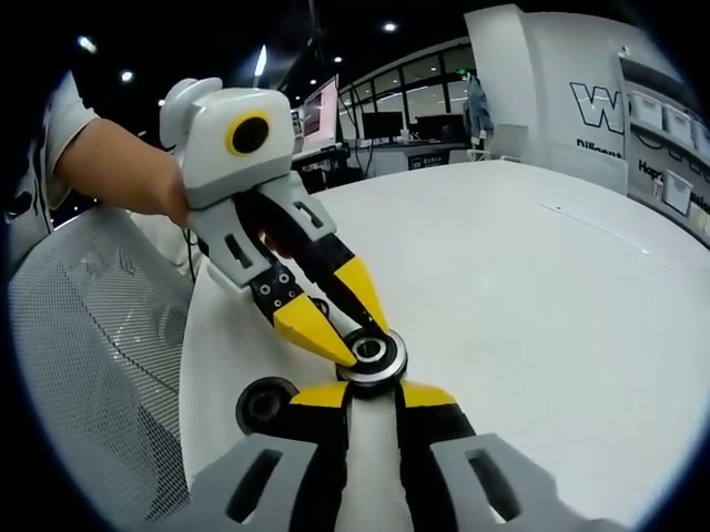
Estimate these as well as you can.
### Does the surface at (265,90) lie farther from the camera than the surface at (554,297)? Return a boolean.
false

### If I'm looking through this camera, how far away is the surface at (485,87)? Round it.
roughly 63 inches

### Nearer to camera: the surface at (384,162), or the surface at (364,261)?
the surface at (364,261)

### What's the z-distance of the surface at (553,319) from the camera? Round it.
roughly 5 inches

